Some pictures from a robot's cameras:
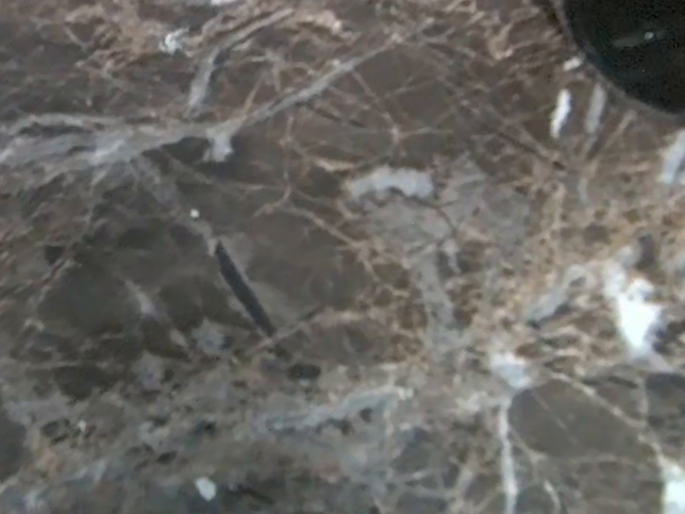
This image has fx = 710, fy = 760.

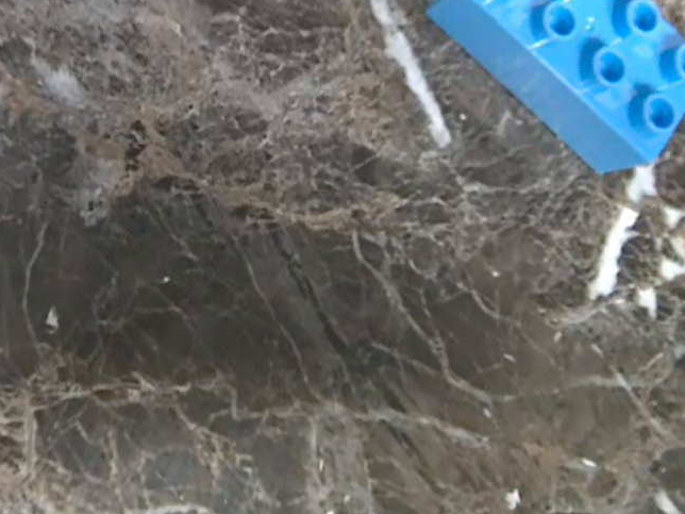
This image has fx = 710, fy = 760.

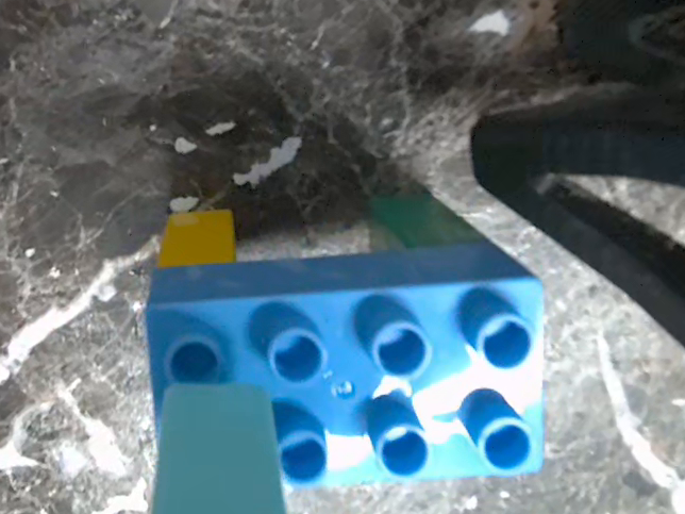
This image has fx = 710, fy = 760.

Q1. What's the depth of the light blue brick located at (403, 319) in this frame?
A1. about 12 centimeters

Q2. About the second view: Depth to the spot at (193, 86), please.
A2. about 17 centimeters

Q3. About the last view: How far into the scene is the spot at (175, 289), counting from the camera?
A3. about 12 centimeters

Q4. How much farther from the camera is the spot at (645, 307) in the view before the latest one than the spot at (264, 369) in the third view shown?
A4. 10 centimeters

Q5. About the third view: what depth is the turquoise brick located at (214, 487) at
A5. about 9 centimeters

